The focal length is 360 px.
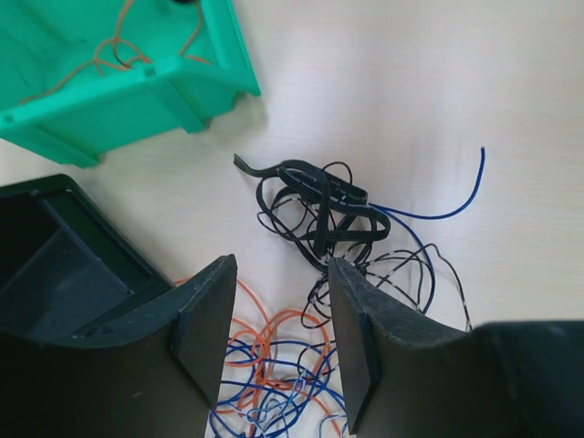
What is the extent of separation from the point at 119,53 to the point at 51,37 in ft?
0.17

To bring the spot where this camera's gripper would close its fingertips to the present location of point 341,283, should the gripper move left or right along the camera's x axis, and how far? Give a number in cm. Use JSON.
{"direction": "right", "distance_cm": 2.0}

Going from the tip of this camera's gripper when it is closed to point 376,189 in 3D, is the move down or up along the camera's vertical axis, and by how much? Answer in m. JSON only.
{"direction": "up", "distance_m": 0.041}

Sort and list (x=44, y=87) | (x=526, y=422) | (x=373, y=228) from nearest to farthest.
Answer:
(x=526, y=422)
(x=373, y=228)
(x=44, y=87)

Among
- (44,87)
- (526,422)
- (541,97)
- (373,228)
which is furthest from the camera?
(44,87)

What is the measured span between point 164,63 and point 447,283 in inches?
8.95

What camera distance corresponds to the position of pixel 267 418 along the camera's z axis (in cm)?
23.8

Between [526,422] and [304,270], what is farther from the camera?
[304,270]

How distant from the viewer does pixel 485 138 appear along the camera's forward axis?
0.26 m

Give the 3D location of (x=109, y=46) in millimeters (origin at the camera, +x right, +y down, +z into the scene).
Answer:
(-155, -148, 295)

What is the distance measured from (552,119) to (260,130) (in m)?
0.21

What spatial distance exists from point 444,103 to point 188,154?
0.652ft

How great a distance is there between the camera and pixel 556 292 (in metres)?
0.24

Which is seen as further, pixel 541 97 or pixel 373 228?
pixel 541 97

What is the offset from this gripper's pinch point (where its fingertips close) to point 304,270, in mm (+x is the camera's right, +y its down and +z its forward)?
(13, 17, 104)

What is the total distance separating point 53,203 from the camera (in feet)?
0.77

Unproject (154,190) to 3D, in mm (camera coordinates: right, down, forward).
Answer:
(-108, -26, 275)

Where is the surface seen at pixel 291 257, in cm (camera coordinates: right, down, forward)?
(-0.2, 2.4, 25.6)

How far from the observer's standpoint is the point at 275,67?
0.28 m

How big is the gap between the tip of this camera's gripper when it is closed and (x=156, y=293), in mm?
112

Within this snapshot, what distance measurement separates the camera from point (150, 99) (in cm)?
23.0

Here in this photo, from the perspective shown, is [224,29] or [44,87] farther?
[44,87]

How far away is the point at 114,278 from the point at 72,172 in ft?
0.39

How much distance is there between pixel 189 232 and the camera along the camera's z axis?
0.875ft

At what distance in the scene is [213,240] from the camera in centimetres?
26.4

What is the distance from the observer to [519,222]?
0.25 meters

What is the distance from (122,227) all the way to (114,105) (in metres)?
0.09
